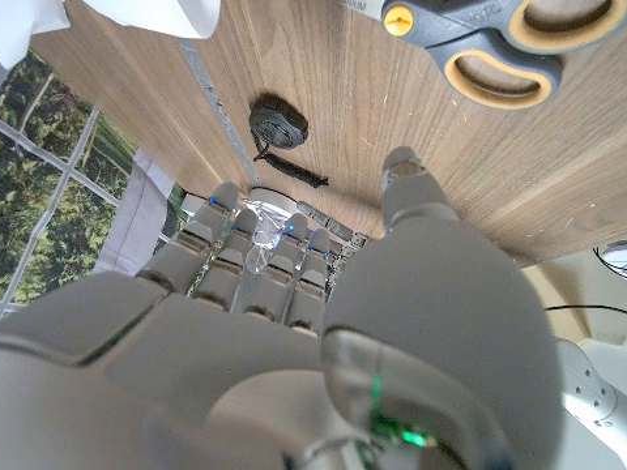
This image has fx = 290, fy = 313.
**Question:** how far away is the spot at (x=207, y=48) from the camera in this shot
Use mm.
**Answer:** That's 267 mm.

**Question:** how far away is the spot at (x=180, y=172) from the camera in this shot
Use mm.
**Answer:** That's 624 mm.

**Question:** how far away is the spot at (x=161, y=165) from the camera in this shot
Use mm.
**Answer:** That's 628 mm.

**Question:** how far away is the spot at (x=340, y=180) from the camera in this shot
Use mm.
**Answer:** That's 412 mm.

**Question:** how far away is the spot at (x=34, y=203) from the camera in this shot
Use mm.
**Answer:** That's 393 mm.

